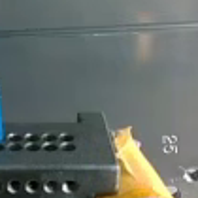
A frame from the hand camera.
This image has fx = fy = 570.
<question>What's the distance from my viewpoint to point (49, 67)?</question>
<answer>Roughly 27.1 centimetres from the viewpoint.</answer>
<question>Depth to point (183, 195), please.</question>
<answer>Its depth is about 28.3 centimetres.</answer>
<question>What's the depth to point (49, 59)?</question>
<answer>27.0 centimetres or so.</answer>
